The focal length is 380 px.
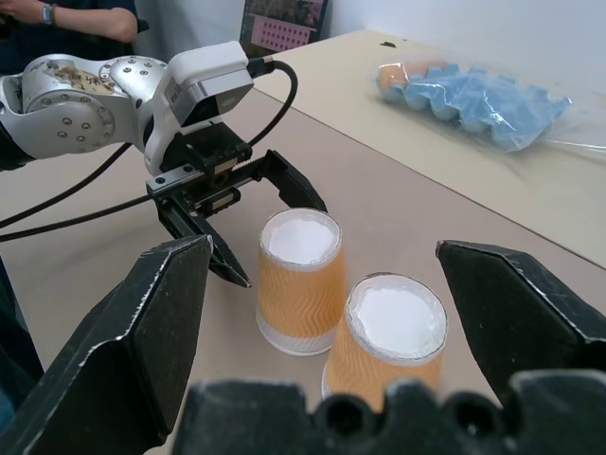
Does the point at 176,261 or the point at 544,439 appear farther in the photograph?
the point at 176,261

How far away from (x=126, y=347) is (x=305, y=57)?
0.751m

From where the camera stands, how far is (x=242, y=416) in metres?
0.045

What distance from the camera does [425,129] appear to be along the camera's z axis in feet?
1.660

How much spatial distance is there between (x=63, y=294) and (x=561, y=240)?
17.06 inches

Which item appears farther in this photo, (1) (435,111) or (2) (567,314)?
(1) (435,111)

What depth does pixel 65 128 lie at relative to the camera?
0.255 metres

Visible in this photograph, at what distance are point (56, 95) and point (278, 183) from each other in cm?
16.2

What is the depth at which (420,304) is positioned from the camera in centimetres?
18.9

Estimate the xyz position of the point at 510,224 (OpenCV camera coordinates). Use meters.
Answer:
(0.208, -0.002, 0.361)

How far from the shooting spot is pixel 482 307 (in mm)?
82

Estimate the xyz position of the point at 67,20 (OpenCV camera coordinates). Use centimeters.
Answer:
(-70.7, -63.2, 113.7)

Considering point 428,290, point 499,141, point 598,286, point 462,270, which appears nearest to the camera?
point 462,270

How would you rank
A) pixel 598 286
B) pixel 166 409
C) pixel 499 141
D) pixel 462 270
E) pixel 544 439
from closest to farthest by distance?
pixel 544 439
pixel 166 409
pixel 462 270
pixel 598 286
pixel 499 141

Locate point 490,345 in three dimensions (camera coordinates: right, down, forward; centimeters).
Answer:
(4.1, 2.5, 7.9)

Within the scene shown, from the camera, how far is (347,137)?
49.1 cm

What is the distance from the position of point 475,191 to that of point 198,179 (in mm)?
300

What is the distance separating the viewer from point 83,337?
5.8 cm

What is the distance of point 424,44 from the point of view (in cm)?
75.4

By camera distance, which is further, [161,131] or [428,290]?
[161,131]

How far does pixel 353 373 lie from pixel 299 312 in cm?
5.4

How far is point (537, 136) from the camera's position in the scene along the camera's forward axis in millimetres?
434

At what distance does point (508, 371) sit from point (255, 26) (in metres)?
1.133
